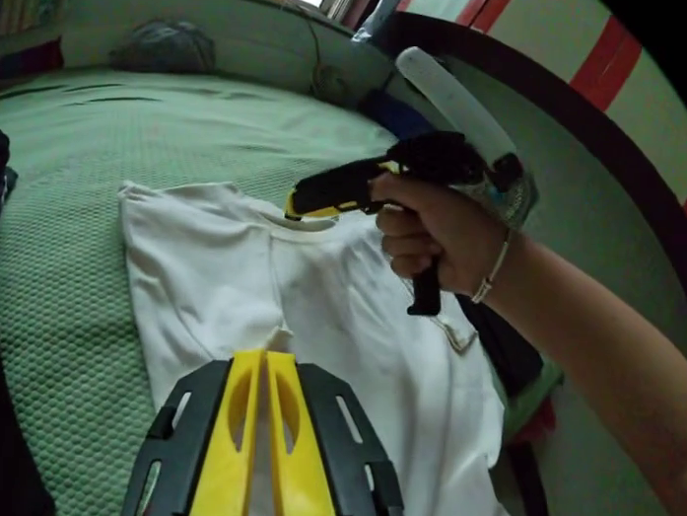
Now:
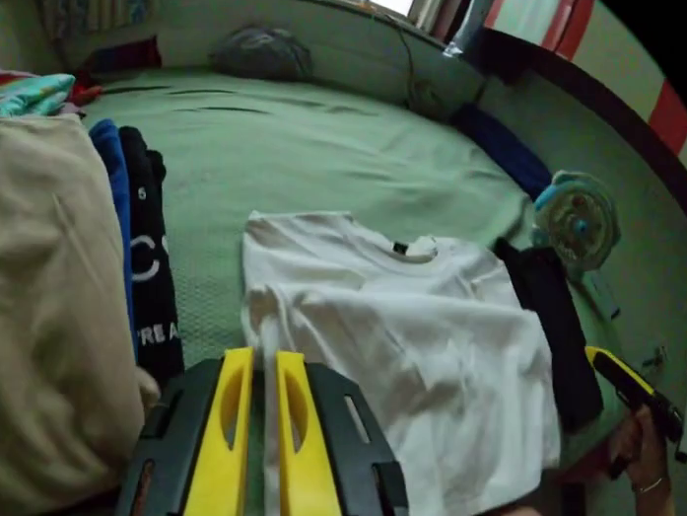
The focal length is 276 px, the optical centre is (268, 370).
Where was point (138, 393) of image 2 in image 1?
out of view
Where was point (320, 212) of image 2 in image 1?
[197, 184]
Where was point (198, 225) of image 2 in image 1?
[49, 211]
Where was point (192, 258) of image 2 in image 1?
[35, 248]
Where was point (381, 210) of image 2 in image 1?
[271, 179]
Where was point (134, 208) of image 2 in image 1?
out of view
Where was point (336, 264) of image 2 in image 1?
[210, 235]
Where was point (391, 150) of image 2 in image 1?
[290, 129]
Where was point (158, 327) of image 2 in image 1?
out of view
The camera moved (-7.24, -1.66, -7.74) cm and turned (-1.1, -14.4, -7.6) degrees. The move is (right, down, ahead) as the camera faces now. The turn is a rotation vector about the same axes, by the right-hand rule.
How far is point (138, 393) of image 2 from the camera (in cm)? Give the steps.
In image 1: out of view, so can't triangulate
Estimated depth ≈ 19.5 cm
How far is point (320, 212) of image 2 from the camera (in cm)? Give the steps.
In image 1: (197, 184)
Lens distortion: too large to triangulate
Estimated depth ≈ 43.9 cm
